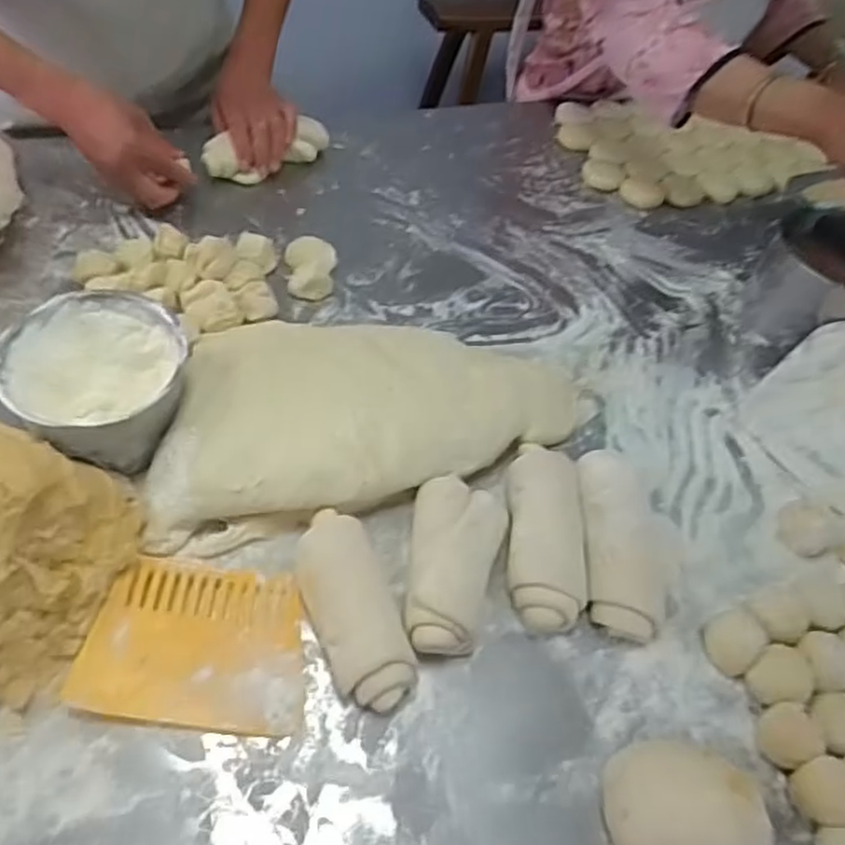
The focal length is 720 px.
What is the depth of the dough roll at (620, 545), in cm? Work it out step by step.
Edges: (616, 452), (631, 641)
Real size ≈ 16.3 cm
Apparent size = √((631 - 616)² + (641 - 452)²) = 190 px
Distance = focal length × real size / apparent size = 720 × 16.3 / 190 = 61.8 cm
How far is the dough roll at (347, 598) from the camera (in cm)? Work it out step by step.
Edges: (316, 512), (387, 714)
Real size ≈ 16.7 cm
Apparent size = √((387 - 316)² + (714 - 512)²) = 214 px
Distance = focal length × real size / apparent size = 720 × 16.7 / 214 = 56.2 cm
